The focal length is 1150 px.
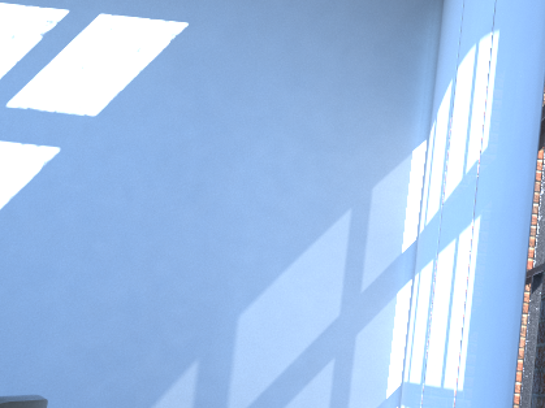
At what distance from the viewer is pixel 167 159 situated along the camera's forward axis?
6989mm

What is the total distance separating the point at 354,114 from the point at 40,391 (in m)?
2.50

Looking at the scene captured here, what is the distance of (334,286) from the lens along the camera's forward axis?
6.84 metres

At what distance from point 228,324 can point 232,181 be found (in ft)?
2.82

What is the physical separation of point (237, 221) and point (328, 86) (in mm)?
989

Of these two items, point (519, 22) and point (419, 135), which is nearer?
point (519, 22)

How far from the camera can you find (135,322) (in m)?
6.86

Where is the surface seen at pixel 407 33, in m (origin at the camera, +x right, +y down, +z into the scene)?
(0.82, -1.03, 7.04)

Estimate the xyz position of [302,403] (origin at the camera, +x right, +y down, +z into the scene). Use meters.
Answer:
(0.18, 1.18, 6.75)

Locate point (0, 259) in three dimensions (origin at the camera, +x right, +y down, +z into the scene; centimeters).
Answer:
(-163, 33, 694)

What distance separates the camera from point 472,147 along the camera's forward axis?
452cm

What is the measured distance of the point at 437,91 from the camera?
6617 millimetres

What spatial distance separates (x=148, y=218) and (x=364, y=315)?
1.42 m

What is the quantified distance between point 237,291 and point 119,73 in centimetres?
152

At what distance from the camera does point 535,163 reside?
303cm

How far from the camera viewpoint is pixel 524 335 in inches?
237

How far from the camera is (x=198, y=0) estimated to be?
7.12 meters

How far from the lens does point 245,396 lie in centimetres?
677

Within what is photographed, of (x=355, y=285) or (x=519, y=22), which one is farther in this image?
(x=355, y=285)

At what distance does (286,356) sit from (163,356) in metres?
0.73
